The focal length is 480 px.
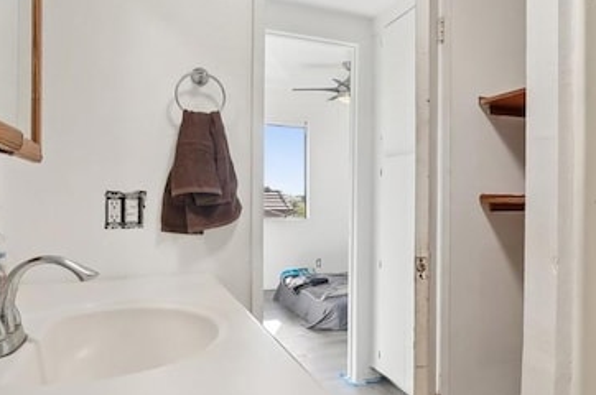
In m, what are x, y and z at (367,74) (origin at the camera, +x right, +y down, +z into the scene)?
(0.45, -0.76, 2.99)

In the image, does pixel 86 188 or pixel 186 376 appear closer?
pixel 186 376

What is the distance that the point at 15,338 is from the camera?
0.85m

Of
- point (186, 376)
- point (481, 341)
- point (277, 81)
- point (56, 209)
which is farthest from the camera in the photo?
point (277, 81)

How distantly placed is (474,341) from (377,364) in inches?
40.9

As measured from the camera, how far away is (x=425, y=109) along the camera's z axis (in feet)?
3.46

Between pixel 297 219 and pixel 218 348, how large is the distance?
190 inches

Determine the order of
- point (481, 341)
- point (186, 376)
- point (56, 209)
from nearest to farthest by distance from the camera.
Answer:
point (186, 376)
point (56, 209)
point (481, 341)

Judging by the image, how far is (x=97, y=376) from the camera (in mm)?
1045

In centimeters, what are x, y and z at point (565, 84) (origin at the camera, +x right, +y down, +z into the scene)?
(71, -30, 117)

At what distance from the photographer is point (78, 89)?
5.25 feet

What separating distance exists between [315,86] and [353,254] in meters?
2.68

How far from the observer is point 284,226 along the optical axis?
5.56 m

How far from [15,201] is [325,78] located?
3.67 meters

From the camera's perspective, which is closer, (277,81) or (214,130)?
(214,130)

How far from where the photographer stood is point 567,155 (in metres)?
1.17

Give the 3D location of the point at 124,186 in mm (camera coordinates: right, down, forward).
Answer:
(-534, -28, 1631)

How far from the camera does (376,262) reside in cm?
289

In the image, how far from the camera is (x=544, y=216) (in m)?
1.20

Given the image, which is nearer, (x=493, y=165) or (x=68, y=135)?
(x=68, y=135)

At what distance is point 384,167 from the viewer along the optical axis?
2.77m

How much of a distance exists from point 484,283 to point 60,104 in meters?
1.65

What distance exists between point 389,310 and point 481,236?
0.93 metres
